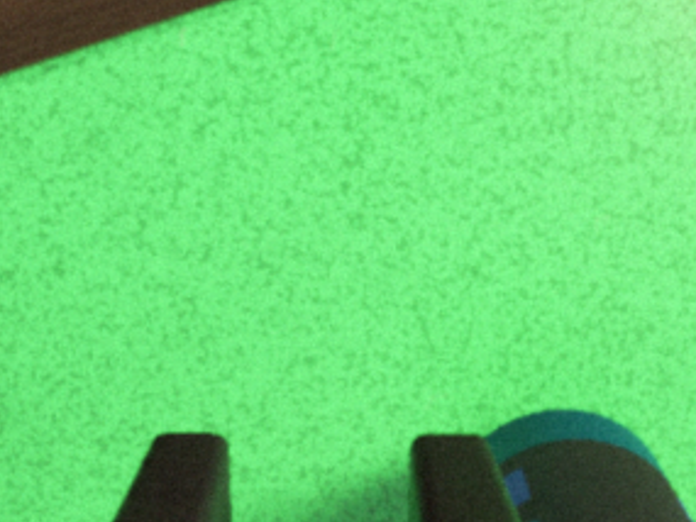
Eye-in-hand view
> Range to the surface at x=343, y=32? (Unit: centimeters)
21.8
> Can you tell if the surface at x=128, y=123 is more than 15 centimeters away from the camera?
Yes.
> How far away does the surface at x=96, y=452 sit from the point where this was shot? (Unit: centimeters)
24.7
> From the camera, how far is the surface at x=32, y=408? (Unit: centimeters)
24.4
> Next, the distance between the surface at x=128, y=123 and the surface at x=343, y=32. (Unit: centimeters)
4.9
> need distance the surface at x=96, y=452 to the surface at x=32, y=408
(Unit: centimeters)
1.7
